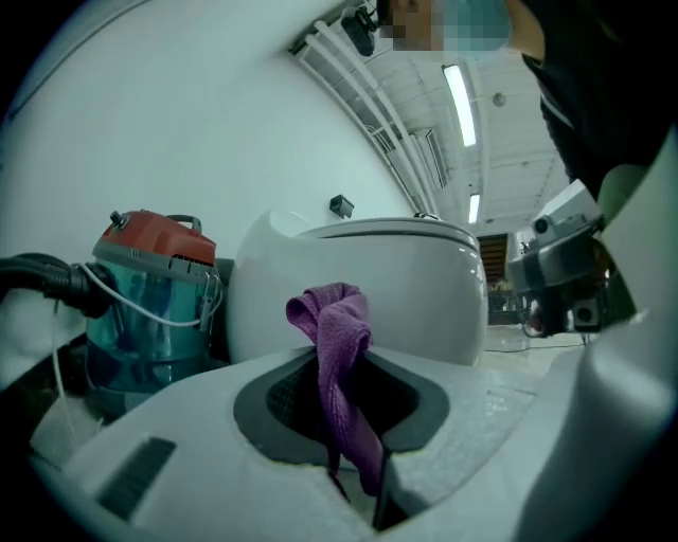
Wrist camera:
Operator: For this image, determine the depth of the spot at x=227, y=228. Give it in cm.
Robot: About 63.6 centimeters.
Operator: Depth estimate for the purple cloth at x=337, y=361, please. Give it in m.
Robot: About 0.082 meters.
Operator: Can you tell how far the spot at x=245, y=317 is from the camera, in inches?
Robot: About 11.7 inches.
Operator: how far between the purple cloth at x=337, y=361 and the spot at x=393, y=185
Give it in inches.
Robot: About 114.0 inches.
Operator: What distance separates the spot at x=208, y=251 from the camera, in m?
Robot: About 0.328 meters.
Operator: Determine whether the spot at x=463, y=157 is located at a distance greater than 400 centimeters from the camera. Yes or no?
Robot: No.
